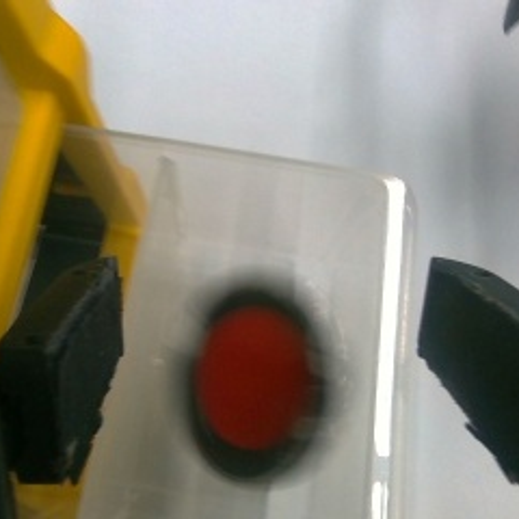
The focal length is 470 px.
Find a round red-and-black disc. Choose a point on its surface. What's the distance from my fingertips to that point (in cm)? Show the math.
Where the fingertips would meet: pixel (271, 290), depth ≈ 11.4 cm
Round red-and-black disc: pixel (256, 373), depth ≈ 18.8 cm
Ahead = object depth - fingertip depth = 18.8 - 11.4 = 7.4 cm
Right of the fingertips ≈ 0.0 cm
Down from the fingertips ≈ 3.8 cm
Straight-line distance = √(ahead² + right² + down²) = √(7.4² + 0.0² + 3.8²) = 8.3 cm
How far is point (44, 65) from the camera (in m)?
0.12
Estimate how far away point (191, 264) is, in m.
0.23
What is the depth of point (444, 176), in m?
0.26
